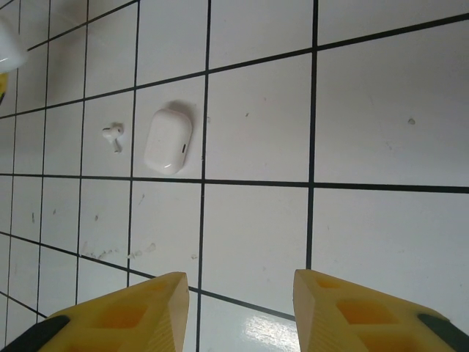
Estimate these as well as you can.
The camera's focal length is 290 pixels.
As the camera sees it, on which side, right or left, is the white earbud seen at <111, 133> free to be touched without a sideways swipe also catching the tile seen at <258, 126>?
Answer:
left
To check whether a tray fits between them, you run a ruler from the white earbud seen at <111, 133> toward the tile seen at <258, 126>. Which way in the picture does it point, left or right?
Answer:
right
